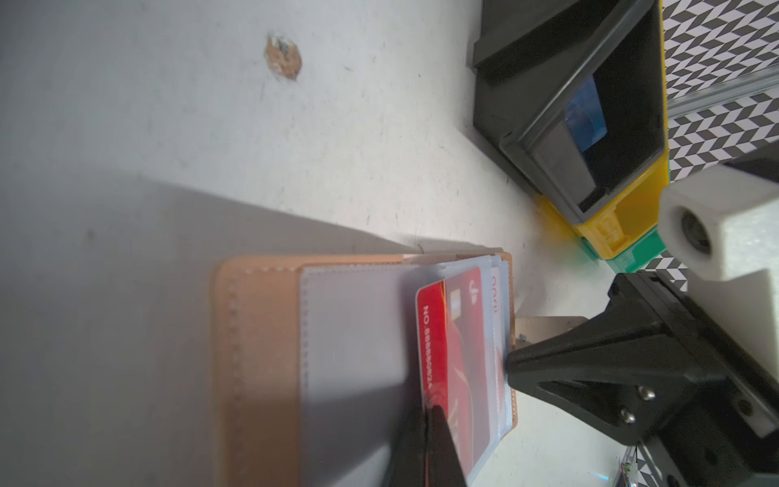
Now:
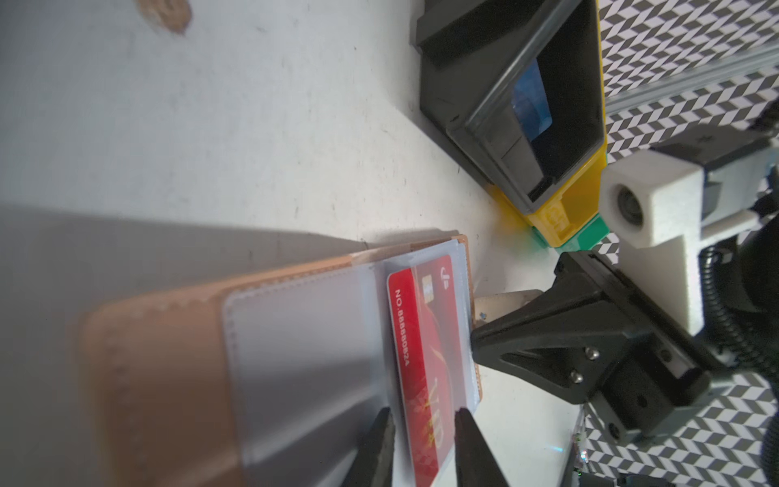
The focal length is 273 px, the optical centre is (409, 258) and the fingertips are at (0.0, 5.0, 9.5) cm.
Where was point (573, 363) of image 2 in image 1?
[623, 400]
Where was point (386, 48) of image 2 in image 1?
[445, 72]
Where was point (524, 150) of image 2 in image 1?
[576, 161]
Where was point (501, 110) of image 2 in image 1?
[554, 125]
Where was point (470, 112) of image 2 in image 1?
[524, 128]
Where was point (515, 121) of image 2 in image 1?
[567, 133]
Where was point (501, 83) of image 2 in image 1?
[556, 100]
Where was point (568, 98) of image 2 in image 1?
[625, 108]
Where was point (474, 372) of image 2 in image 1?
[508, 396]
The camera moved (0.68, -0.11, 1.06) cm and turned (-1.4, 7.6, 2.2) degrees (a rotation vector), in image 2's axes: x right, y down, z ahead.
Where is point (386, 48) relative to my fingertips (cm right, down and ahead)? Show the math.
Match in image 1: (445, 72)
Lens distortion: small
Corrected for the turn = (445, 72) rotated by (1.4, -7.6, -2.2) degrees = (402, 63)
Shift in x = 402 − 386 = 16 px
Pixels from centre = 402 − 409 = -7 px
Depth = (focal length × move right − pixels from centre × move ahead) / shift = (273 × 0.68 − (-7) × 1.06) / 16 = (185.64 − (-7.42)) / 16 = 193.06 / 16 = 12.1 cm
Right of the camera ≈ -1.0 cm
Down from the camera ≈ -8.8 cm
Offset = (right, down, depth) − fingertips = (-1.0, -8.8, 12.1) − (0.0, 5.0, 9.5) = (-1.0, -13.8, 2.6) cm
Between the fingers? no
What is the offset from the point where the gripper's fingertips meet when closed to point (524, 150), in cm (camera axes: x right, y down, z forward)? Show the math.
Match in image 1: (576, 161)
Lens distortion: small
Corrected for the turn = (576, 161) rotated by (1.4, -7.6, -2.2) degrees = (527, 155)
Shift in y = 155 − 150 = 5 px, too small to triangulate
Depth by eye ≈ 15.7 cm
Right of the camera ≈ 6.6 cm
Down from the camera ≈ -5.9 cm
Offset = (right, down, depth) − fingertips = (6.6, -5.9, 15.7) − (0.0, 5.0, 9.5) = (6.6, -10.9, 6.2) cm
Between the fingers? no
